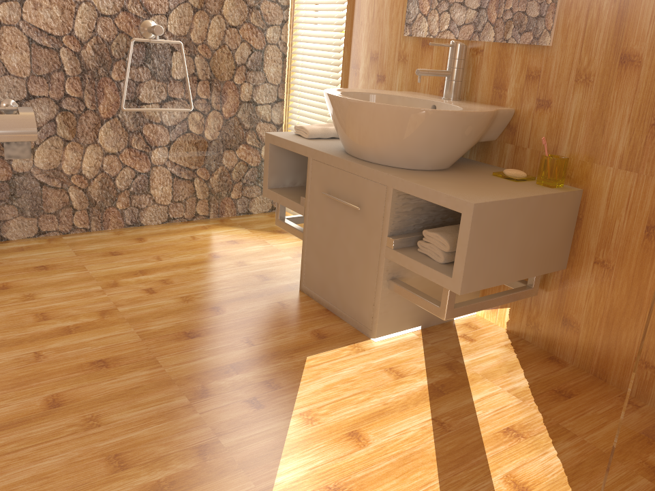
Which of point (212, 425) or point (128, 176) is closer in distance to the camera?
point (212, 425)

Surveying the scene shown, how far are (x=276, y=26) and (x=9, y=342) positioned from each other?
197cm

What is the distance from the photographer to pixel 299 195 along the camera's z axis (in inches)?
96.0

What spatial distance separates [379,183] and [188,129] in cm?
139

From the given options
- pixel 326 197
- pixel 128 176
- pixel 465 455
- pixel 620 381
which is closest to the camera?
pixel 465 455

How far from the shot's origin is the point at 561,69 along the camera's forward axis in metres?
1.88

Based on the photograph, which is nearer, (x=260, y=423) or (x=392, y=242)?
(x=260, y=423)

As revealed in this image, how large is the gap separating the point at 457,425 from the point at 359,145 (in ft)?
3.07

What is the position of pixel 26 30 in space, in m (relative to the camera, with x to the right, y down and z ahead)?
(-1.21, -0.86, 2.43)

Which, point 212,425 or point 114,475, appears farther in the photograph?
point 212,425

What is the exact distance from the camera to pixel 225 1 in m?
2.85

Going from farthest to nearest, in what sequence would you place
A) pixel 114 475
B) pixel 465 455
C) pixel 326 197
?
pixel 326 197 > pixel 465 455 > pixel 114 475

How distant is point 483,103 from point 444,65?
0.26 meters

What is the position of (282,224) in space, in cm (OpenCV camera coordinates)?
(-19, -9, 250)

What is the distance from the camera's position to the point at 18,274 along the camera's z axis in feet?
7.68

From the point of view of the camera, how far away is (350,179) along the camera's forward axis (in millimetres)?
2027

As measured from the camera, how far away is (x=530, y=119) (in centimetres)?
200

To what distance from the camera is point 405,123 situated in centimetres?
184

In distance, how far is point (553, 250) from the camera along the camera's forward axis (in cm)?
188

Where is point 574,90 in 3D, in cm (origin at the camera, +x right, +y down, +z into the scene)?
(76, -48, 185)

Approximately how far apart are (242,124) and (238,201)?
40 centimetres

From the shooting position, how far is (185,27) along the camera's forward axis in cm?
278

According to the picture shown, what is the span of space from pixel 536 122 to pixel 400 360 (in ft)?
2.95
